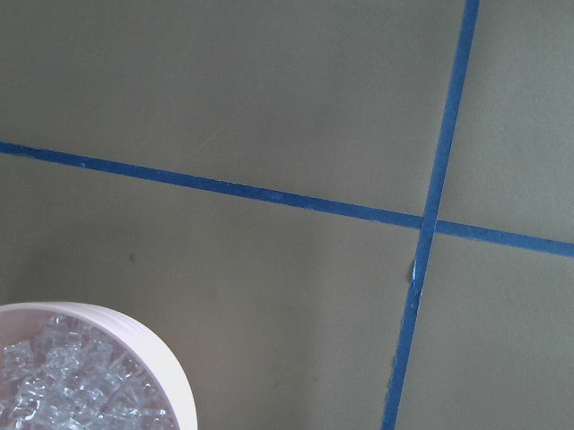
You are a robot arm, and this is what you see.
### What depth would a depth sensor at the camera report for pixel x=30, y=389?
It's about 31.6 cm away.

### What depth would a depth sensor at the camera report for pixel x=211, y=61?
It's about 34.1 cm away.

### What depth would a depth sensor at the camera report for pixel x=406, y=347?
It's about 32.8 cm away.

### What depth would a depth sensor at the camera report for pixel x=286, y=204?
It's about 33.6 cm away.

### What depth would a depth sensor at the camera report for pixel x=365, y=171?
It's about 32.9 cm away.

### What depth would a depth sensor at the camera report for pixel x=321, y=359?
It's about 33.5 cm away.

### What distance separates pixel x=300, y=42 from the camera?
Its depth is about 33.2 cm.

